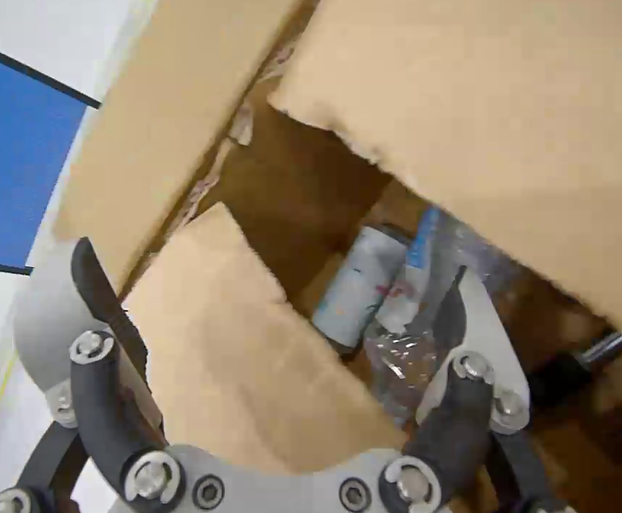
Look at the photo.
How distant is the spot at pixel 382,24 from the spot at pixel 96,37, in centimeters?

281.5 centimeters

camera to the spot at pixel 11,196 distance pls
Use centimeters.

216.4 centimeters

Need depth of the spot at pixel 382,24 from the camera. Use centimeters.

14.5 centimeters

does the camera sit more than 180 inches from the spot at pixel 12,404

No

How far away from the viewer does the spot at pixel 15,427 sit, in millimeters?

2229 millimeters

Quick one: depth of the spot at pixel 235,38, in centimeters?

17.8 centimeters

